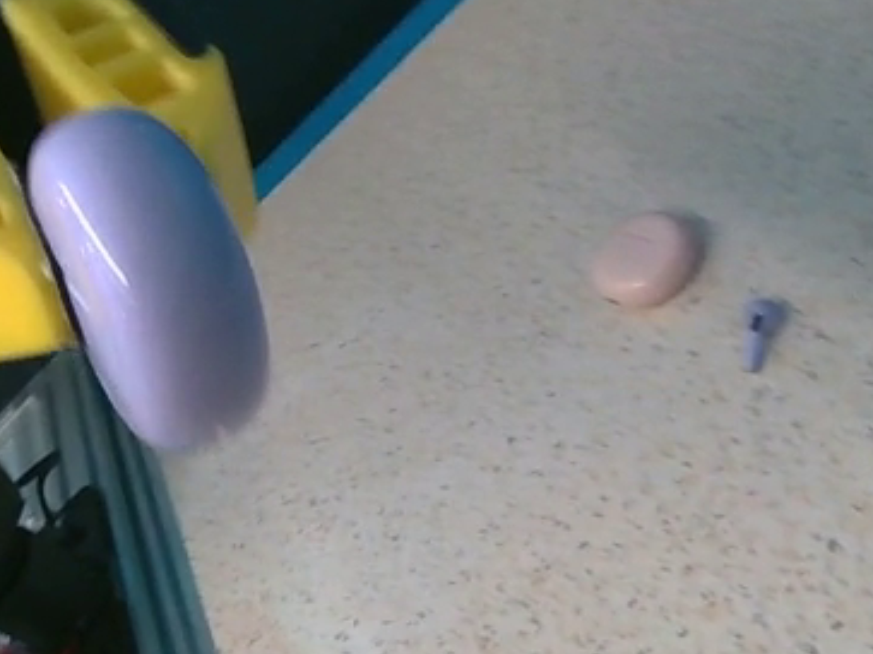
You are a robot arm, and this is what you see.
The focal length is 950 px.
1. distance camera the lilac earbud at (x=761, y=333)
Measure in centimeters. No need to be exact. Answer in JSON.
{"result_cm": 38}
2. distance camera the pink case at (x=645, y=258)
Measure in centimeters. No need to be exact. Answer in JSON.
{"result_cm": 43}
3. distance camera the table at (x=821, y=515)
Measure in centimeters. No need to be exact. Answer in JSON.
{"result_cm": 34}
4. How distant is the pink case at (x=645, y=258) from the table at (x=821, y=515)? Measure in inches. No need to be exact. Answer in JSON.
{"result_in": 6}
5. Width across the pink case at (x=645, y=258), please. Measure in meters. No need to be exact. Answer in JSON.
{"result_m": 0.05}
